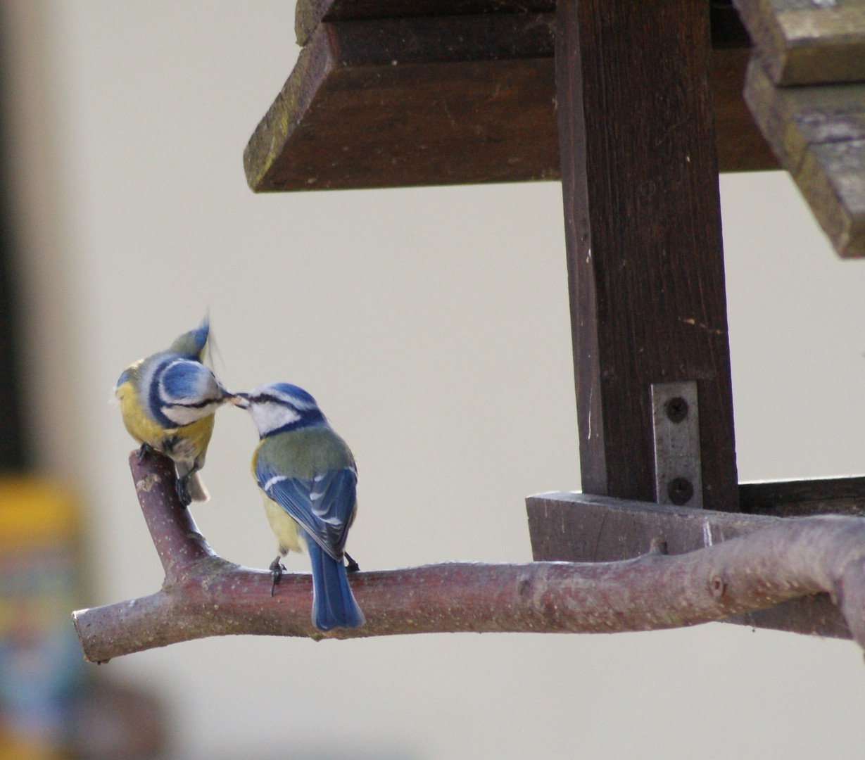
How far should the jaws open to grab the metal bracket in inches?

0.7

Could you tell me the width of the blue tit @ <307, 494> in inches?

1.7

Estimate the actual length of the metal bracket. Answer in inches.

1.9

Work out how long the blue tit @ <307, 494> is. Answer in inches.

4.6

